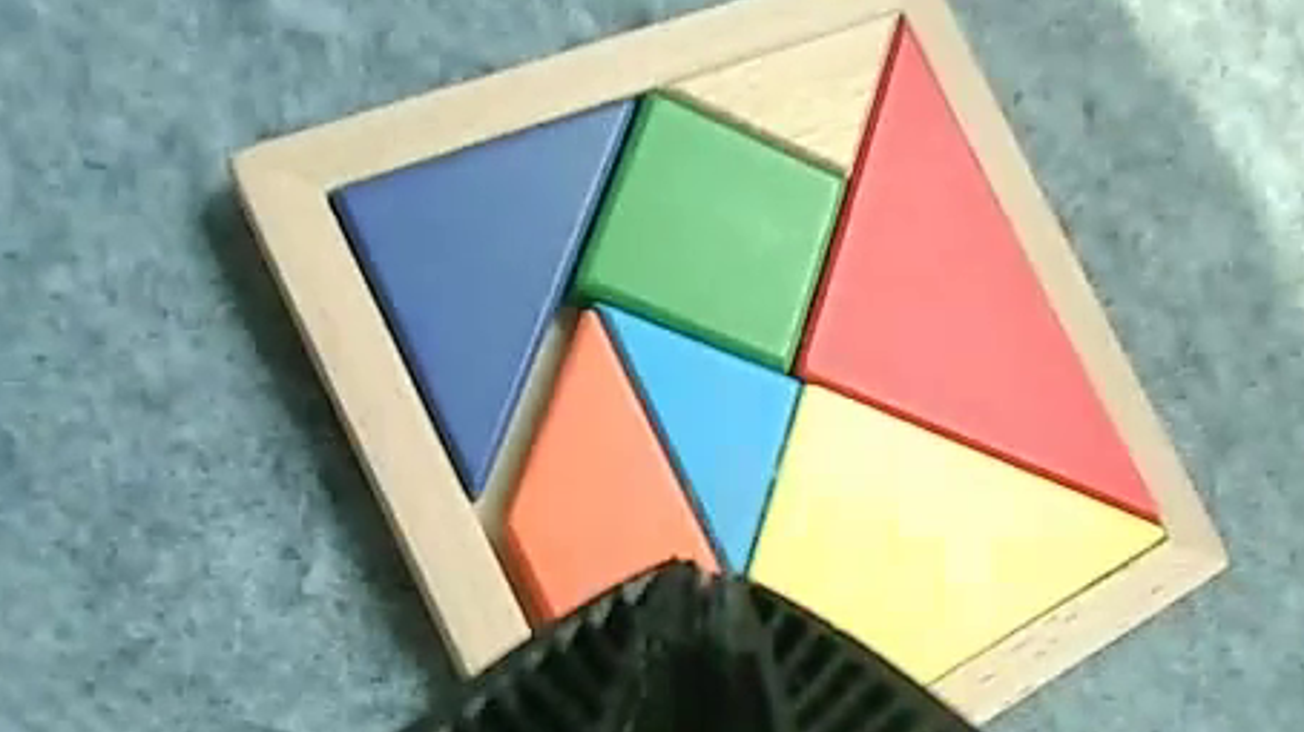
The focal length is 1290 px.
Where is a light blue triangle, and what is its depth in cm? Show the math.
Position in the image: (708, 420)
Endpoints: (668, 441), (795, 379)
Size in the image = sqrt((795 - 668)^2 + (441 - 379)^2) = 141 px
Real size: about 2.2 cm
Depth = focal length * real size / size in the image = 1290 * 2.2 / 141 = 20.1 cm
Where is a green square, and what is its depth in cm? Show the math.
Position in the image: (713, 225)
Endpoints: (606, 190), (823, 264)
Size in the image = sqrt((823 - 606)^2 + (264 - 190)^2) = 229 px
Real size: about 3.6 cm
Depth = focal length * real size / size in the image = 1290 * 3.6 / 229 = 20.3 cm
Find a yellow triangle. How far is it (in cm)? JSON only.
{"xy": [934, 523], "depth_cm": 20.2}
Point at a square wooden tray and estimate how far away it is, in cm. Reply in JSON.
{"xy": [343, 400], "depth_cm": 17.5}
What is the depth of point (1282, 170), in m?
0.260
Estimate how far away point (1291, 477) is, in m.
0.242
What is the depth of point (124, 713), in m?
0.163
